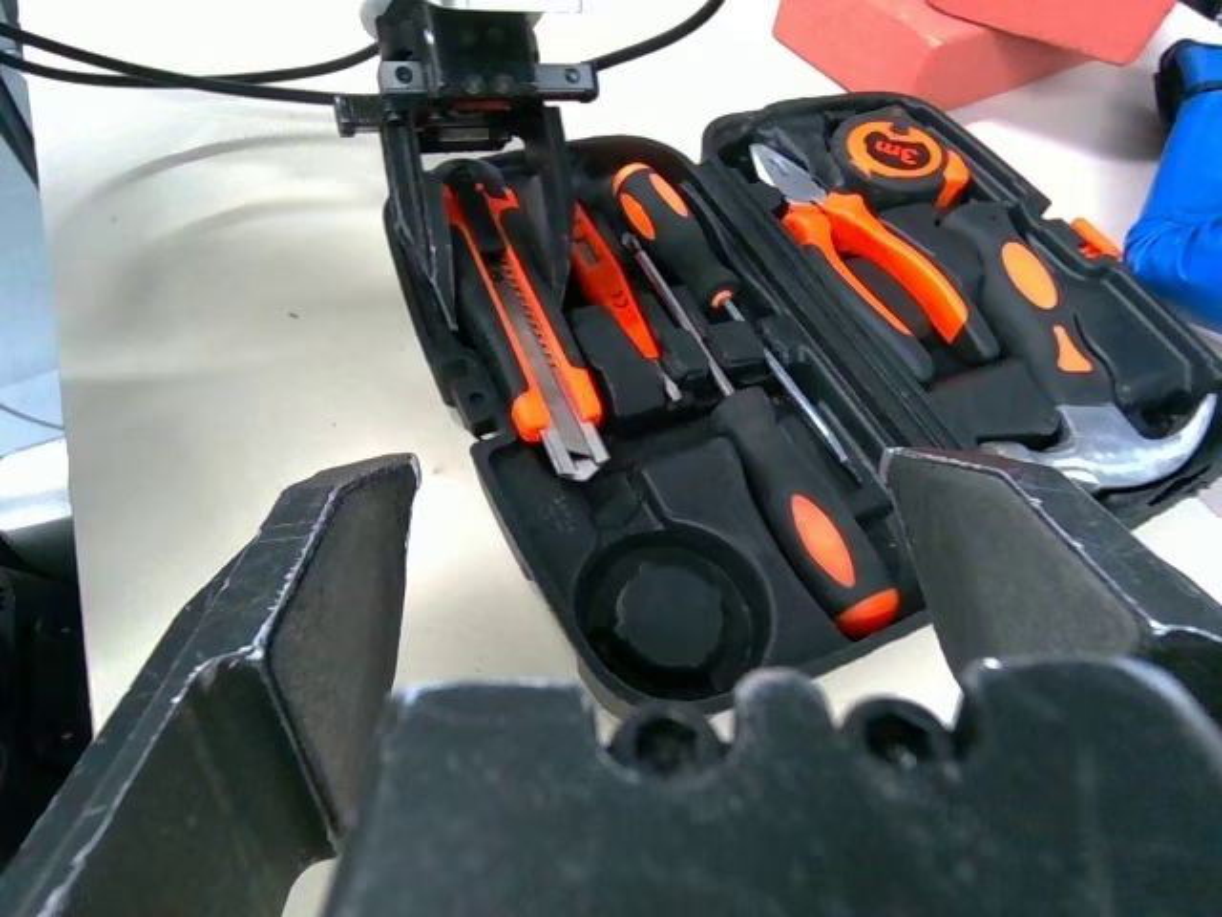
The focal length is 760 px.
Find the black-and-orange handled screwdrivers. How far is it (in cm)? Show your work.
Location: (802, 501)
Edges: (730, 396), (879, 629)
Apparent size = sqrt((879 - 730)^2 + (629 - 396)^2) = 277 px
Real size ≈ 8.9 cm
Depth = focal length * real size / apparent size = 760 * 8.9 / 277 = 24.4 cm
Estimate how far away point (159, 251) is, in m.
0.30
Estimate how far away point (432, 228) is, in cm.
25.4
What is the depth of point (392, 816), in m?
0.04
